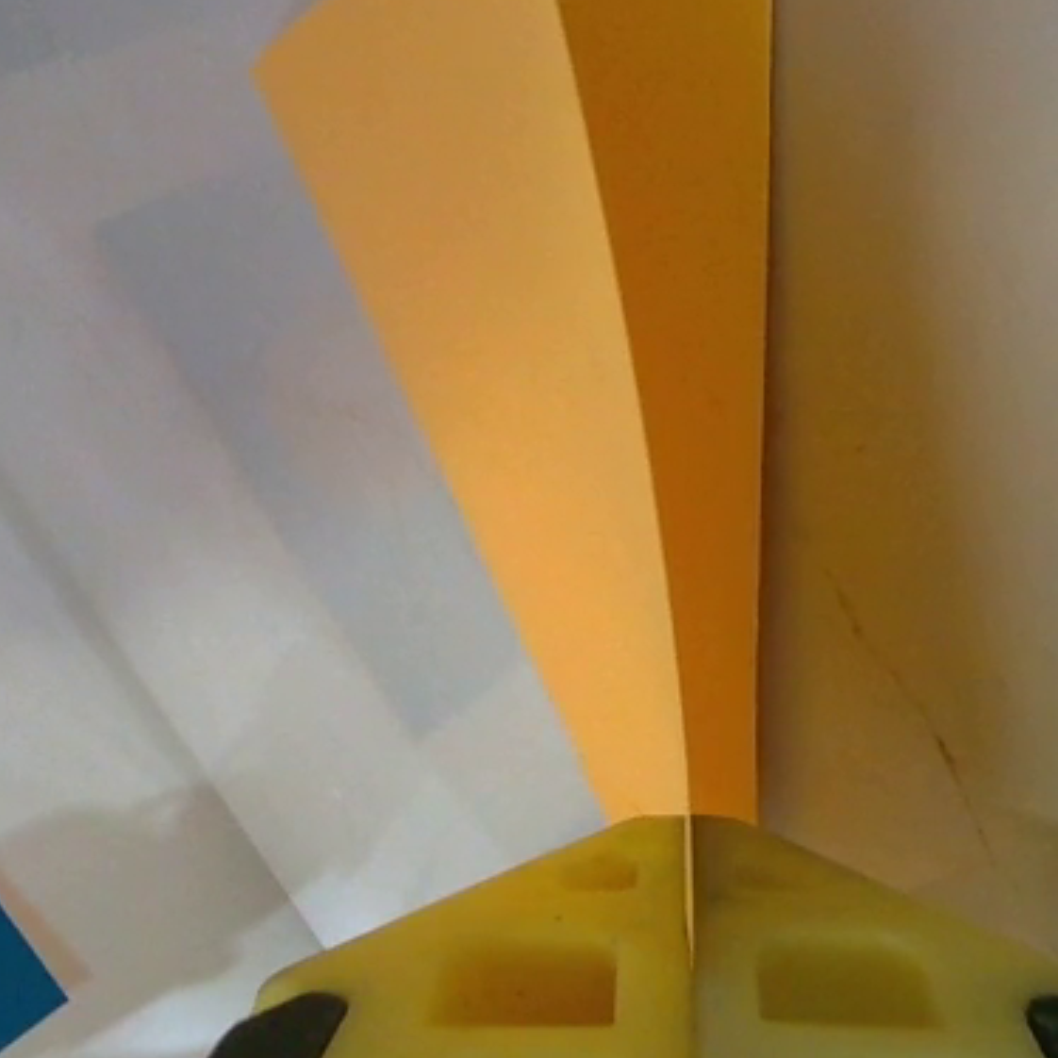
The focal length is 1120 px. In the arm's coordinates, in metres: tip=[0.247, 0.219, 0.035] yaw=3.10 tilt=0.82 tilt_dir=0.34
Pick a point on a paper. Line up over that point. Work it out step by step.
Paper: at (519, 108)
Spot straight below the gripper: (870, 705)
Gap right in the picture ≈ -0.043 m
Gap up in the picture ≈ 0.047 m
Picture right, in the arm's axes = (cos(yaw), sin(yaw)) = (cos(3.10), sin(3.10)) = (-0.999, 0.042)
Picture up, in the arm's axes = (-sin(yaw), cos(yaw)) = (-0.042, -0.999)
Move = gap right × picture right + gap up × picture up = -0.043 × (-0.999, 0.042) + 0.047 × (-0.042, -0.999) = (0.041, -0.049) m
New position = tip + move = (0.247, 0.219) + (0.041, -0.049) = (0.288, 0.170) m
Distance to move = √(0.041² + (-0.049)²) = 0.064 m
Lined up to begin with (within 0.02 m)? 0.064 ≥ 0.02, so no
